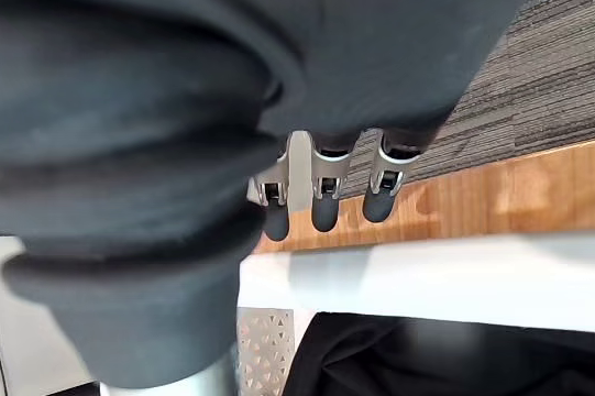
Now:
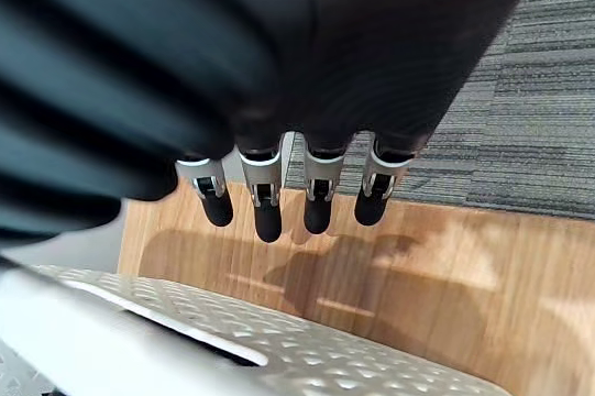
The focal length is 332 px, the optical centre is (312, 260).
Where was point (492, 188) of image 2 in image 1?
[538, 125]
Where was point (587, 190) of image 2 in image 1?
out of view
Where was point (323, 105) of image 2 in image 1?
on the gripper
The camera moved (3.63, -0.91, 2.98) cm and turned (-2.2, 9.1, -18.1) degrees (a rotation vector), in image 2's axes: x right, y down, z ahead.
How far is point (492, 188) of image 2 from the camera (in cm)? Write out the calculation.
Match in image 1: (538, 125)
Lens distortion: small
Corrected for the turn = (538, 125) rotated by (2.2, -9.1, 18.1) degrees = (499, 187)
Shift in x = 499 - 492 = 7 px, too small to triangulate
Estimated depth ≈ 72.2 cm
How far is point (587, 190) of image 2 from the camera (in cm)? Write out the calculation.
Match in image 1: out of view, so can't triangulate
Estimated depth ≈ 64.8 cm
